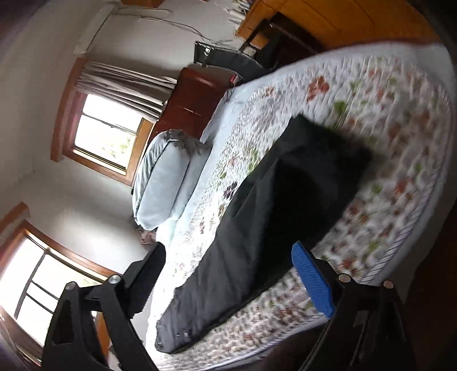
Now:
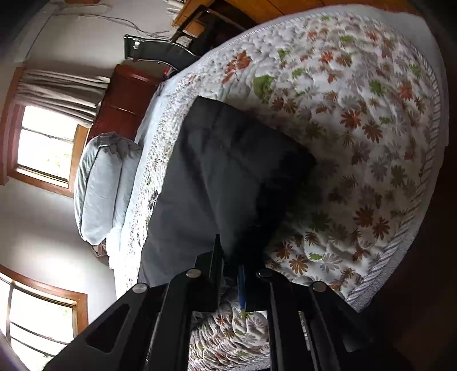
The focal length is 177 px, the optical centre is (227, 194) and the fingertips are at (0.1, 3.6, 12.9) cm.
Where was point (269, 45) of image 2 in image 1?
[342, 75]
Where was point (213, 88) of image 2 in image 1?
[299, 104]
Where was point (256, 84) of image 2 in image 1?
[336, 107]
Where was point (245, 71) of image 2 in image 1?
[326, 94]
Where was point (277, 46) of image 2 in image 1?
[348, 78]
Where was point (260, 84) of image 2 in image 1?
[339, 107]
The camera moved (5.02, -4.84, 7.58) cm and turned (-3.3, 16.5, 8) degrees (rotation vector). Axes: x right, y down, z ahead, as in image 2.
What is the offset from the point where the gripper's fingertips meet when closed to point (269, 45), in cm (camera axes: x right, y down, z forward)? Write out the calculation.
Same point in image 1: (342, 75)
Lens distortion: too large to triangulate
Estimated depth ≈ 16.1 cm
Right of the camera ≈ 5.4 cm
Down from the camera ≈ -19.1 cm
Offset = (right, down, depth) - fingertips = (5.4, -19.1, 16.1) - (0.1, 3.6, 12.9) = (5.3, -22.7, 3.2) cm
If I closed now, would that point be between the fingertips? no
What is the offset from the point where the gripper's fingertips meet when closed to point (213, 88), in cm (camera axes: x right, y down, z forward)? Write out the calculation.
Same point in image 1: (299, 104)
Lens distortion: too large to triangulate
Estimated depth ≈ 25.1 cm
Right of the camera ≈ -2.4 cm
Down from the camera ≈ -17.2 cm
Offset = (right, down, depth) - fingertips = (-2.4, -17.2, 25.1) - (0.1, 3.6, 12.9) = (-2.5, -20.8, 12.2) cm
If I closed now, would that point be between the fingertips? no
